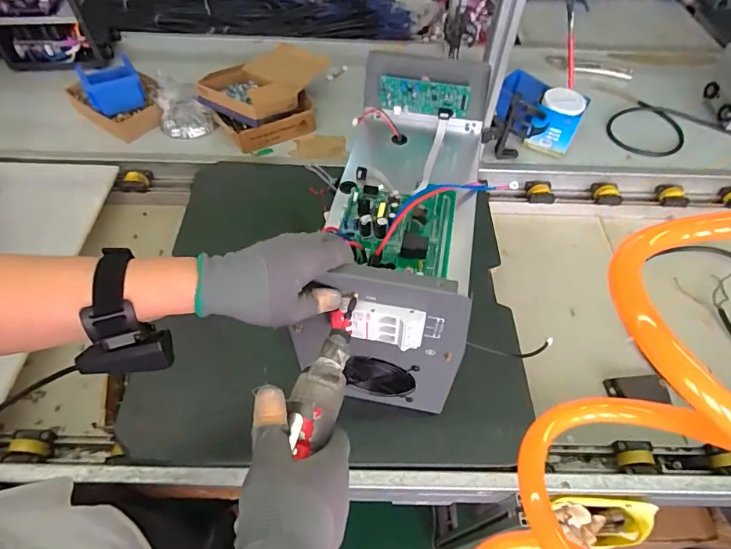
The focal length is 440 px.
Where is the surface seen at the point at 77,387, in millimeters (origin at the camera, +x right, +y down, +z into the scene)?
(-490, 192, 761)

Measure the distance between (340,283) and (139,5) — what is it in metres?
1.66

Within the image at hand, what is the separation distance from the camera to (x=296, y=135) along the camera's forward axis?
1.01 metres

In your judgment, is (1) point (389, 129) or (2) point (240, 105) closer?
(1) point (389, 129)

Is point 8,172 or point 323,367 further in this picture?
point 8,172

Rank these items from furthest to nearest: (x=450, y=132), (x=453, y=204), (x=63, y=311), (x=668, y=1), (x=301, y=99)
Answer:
1. (x=668, y=1)
2. (x=301, y=99)
3. (x=450, y=132)
4. (x=453, y=204)
5. (x=63, y=311)

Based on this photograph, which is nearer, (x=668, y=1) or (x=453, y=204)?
(x=453, y=204)

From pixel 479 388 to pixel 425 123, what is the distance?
0.44 meters

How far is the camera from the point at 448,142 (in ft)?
2.48

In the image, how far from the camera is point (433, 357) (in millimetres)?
494

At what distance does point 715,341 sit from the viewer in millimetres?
843

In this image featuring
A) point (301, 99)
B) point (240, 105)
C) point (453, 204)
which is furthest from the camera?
point (301, 99)

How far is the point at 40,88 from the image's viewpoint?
1.09 metres

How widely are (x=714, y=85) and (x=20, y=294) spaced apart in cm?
146.9

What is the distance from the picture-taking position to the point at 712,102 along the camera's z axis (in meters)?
1.10

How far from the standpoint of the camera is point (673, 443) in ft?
2.22

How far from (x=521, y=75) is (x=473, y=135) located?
1.523 feet

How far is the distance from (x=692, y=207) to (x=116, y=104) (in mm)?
1298

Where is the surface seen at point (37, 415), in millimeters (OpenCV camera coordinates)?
(-528, 228, 721)

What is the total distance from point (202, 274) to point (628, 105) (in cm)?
117.2

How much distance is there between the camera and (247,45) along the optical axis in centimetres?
127.4

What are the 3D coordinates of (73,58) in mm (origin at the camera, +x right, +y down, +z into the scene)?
(-756, -560, 1157)

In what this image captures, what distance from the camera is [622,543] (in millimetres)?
655
